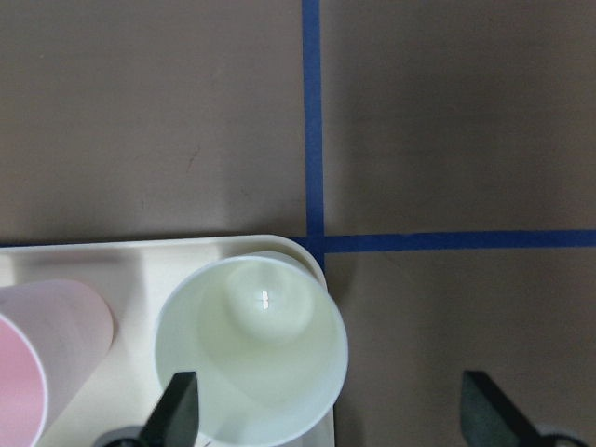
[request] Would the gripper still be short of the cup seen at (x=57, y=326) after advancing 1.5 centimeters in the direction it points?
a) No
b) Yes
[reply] b) Yes
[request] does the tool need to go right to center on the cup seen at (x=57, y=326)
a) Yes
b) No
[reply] b) No
